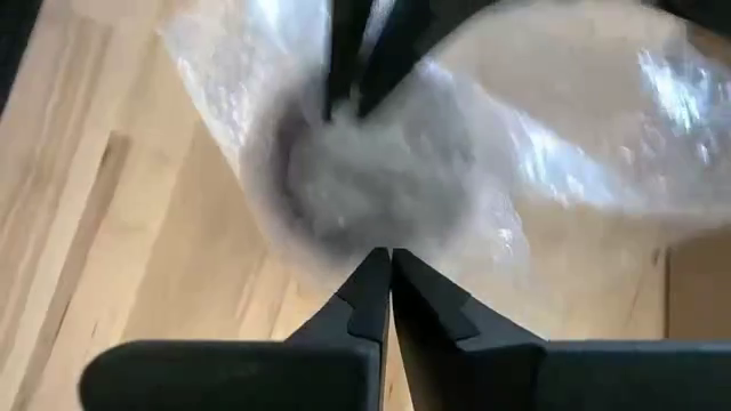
Next: the surface at x=194, y=62 or the surface at x=636, y=238, which is closer to the camera?

surface at x=194, y=62

Next: the surface at x=17, y=111 or the surface at x=716, y=194, which is closer to the camera?

surface at x=17, y=111

Next: the surface at x=588, y=279 or the surface at x=41, y=54, which is closer to the camera?

surface at x=41, y=54

Not the pixel distance, the real one: how far is the surface at x=592, y=148 from the surface at x=17, y=111 (inches)? A rough figure will do. Number only.

13

